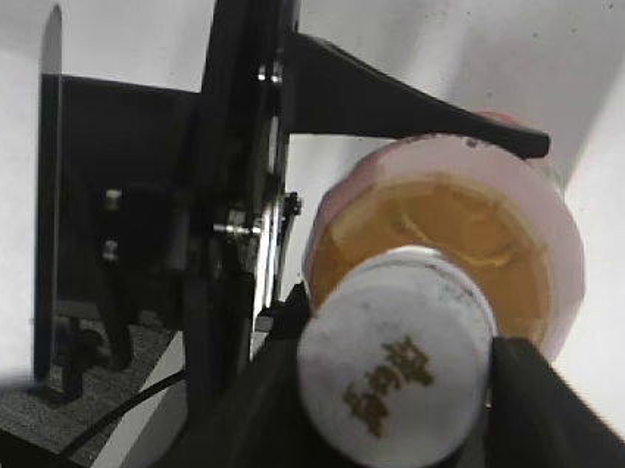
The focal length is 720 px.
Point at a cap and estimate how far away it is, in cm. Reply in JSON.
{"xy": [397, 376], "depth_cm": 10.3}
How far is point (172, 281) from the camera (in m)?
0.167
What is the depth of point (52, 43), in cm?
11.8
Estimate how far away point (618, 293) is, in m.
0.306
